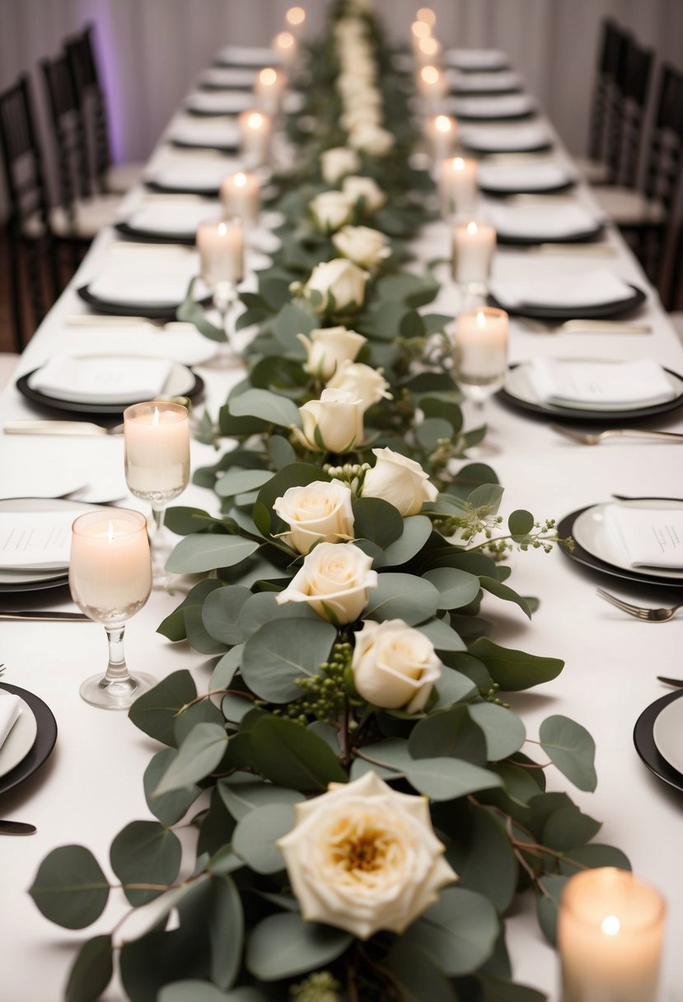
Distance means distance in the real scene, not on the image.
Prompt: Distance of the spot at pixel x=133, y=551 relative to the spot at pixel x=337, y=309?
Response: 75.7 cm

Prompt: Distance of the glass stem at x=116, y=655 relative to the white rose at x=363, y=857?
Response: 45.7 cm

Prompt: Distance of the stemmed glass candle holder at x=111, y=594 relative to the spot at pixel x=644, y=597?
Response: 55.9 cm

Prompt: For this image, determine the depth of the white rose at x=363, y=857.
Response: 124.1 cm

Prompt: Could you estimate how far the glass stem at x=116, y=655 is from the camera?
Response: 163.1 cm

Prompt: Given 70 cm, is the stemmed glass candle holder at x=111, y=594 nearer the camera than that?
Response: no

